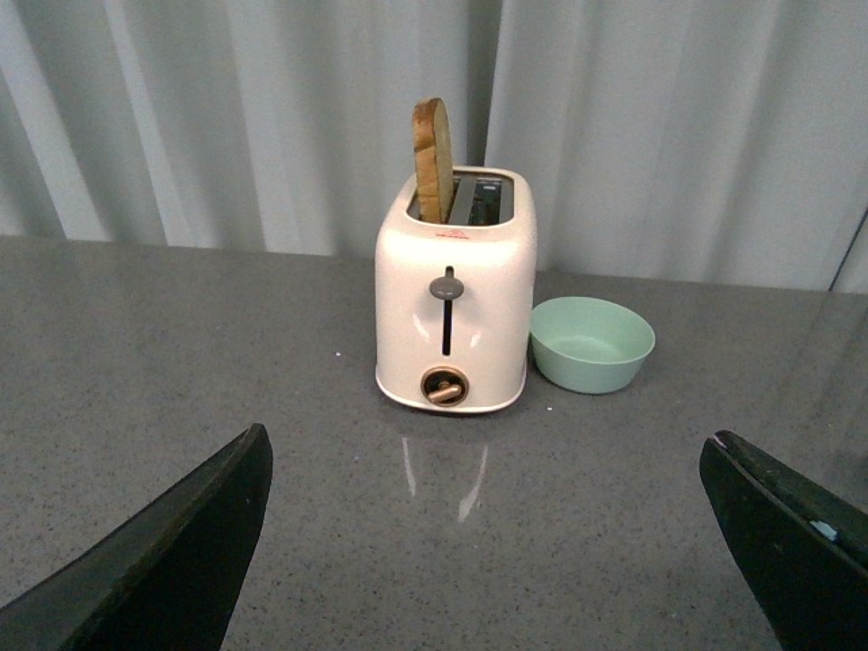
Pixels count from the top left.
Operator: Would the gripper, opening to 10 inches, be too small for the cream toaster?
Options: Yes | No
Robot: No
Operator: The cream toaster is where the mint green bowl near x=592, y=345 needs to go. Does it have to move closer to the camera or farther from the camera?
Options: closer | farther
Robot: closer
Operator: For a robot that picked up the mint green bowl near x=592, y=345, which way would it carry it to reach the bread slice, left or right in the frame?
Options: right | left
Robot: left
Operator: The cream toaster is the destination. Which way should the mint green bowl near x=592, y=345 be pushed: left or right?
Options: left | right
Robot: left
